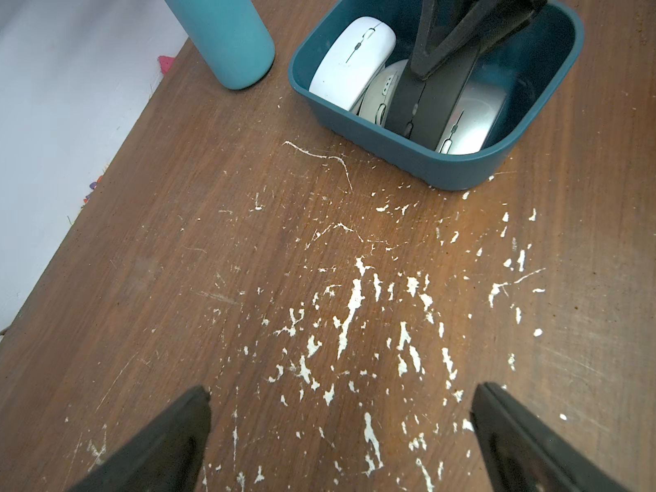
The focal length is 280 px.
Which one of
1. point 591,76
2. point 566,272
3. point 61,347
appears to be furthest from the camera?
point 61,347

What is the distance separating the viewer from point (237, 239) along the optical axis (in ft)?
1.068

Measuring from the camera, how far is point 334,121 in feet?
0.955

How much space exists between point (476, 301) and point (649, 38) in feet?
0.945

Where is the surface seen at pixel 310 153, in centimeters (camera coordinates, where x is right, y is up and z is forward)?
(-2.1, 10.5, 33.4)

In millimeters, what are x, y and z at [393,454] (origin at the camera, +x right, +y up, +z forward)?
(49, -146, 207)

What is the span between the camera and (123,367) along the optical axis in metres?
0.319

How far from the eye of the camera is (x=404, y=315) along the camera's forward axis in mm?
235

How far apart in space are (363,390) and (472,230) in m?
0.159

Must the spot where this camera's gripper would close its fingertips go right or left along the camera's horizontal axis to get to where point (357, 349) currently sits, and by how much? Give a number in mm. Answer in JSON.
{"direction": "right", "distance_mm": 23}

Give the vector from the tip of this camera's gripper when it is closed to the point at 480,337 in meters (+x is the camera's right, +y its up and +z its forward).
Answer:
(0.116, -0.017, 0.117)

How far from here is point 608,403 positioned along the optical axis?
17.8cm

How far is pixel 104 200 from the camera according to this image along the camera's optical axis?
0.439 metres

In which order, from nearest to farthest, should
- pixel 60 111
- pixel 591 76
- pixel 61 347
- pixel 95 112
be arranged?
1. pixel 591 76
2. pixel 61 347
3. pixel 60 111
4. pixel 95 112

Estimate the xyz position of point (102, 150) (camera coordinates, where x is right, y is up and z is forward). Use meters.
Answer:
(-0.387, 0.155, 0.483)

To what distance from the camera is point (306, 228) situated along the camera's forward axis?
300 mm

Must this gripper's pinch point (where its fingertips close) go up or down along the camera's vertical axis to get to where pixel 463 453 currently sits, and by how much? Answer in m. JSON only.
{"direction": "down", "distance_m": 0.088}

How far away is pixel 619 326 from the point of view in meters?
0.189

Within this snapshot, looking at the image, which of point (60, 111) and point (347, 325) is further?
point (60, 111)

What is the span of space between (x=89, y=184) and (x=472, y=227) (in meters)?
0.591

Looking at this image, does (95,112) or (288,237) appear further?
(95,112)

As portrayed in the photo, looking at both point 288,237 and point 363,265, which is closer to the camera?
point 363,265

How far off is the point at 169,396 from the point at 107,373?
0.099m

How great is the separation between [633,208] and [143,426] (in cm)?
47.5

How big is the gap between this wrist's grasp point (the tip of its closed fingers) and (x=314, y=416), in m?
0.161

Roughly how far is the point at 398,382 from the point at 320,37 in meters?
0.356

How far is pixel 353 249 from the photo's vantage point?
273 millimetres
